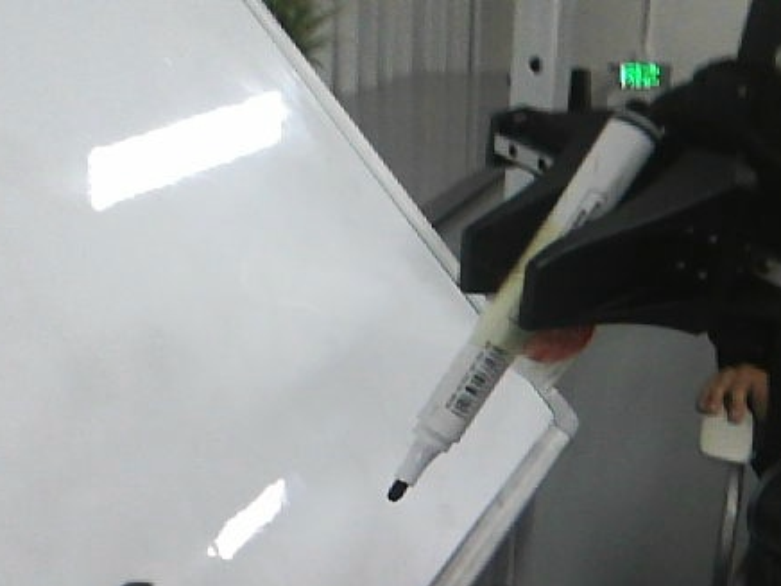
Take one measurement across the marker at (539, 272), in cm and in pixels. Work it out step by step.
Actual size ≈ 13.8 cm
Edge pixels: (390, 500), (642, 117)
Apparent size = √((642 − 390)² + (500 − 117)²) = 458 px
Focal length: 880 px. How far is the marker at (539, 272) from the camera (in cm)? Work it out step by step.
Depth = focal length × actual size ÷ apparent size = 880 × 13.8 ÷ 458 = 26.5 cm
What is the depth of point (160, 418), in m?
0.400
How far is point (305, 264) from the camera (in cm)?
52.2
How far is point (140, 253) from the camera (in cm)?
43.7
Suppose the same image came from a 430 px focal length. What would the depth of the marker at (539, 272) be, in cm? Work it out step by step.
Depth = focal length × actual size ÷ apparent size = 430 × 13.8 ÷ 458 = 13.0 cm
